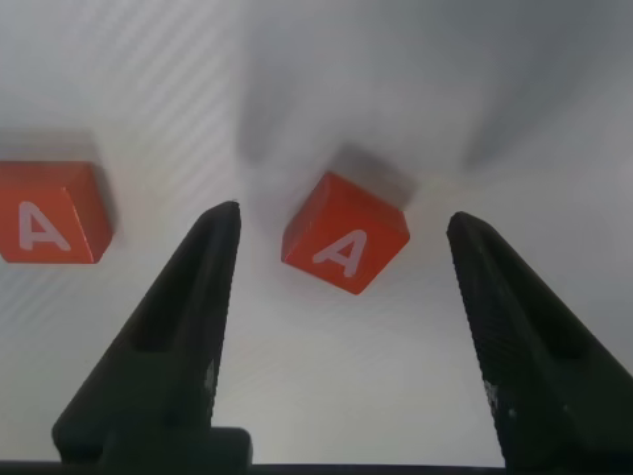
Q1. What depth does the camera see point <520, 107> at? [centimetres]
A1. That's 12.0 cm.

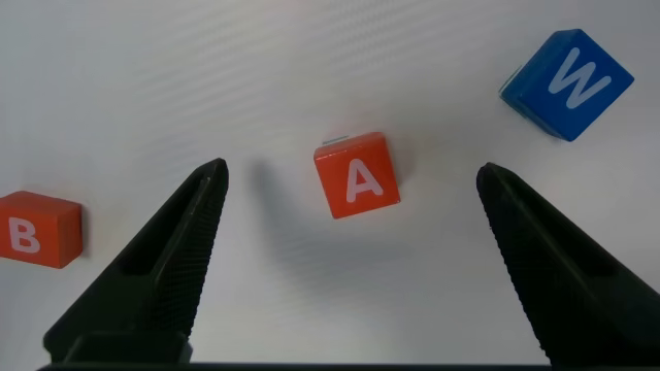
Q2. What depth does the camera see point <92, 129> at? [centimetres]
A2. That's 14.8 cm.

